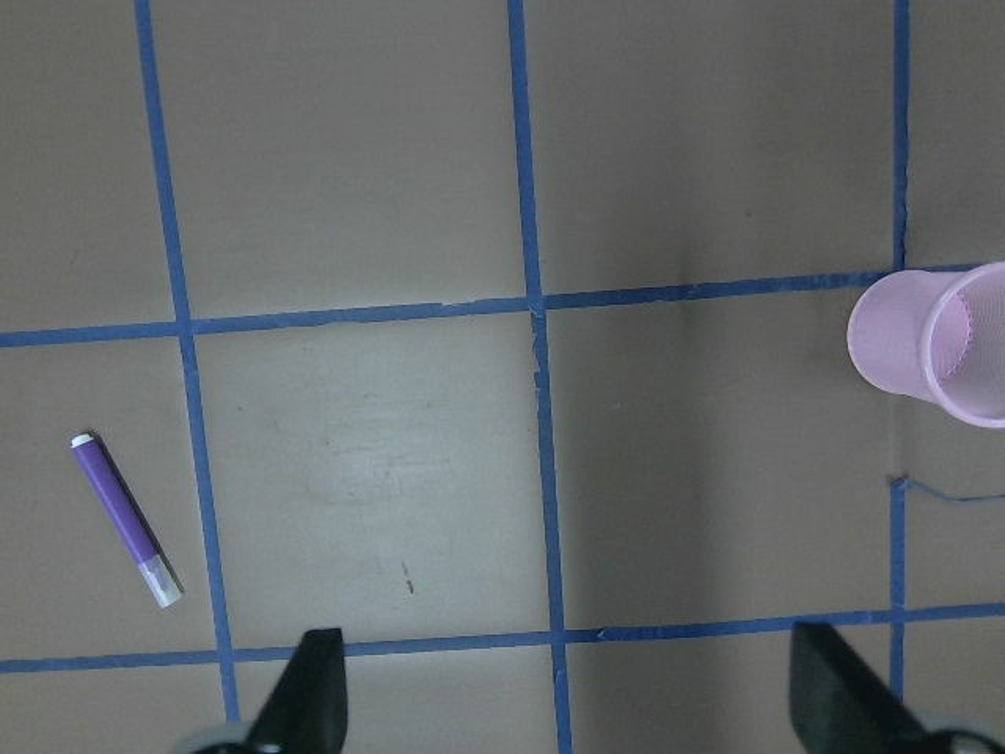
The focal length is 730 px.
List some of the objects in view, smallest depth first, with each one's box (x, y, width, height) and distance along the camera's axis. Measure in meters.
1. pink mesh cup: [848, 262, 157, 165]; 0.482 m
2. purple marker: [71, 434, 111, 174]; 0.503 m

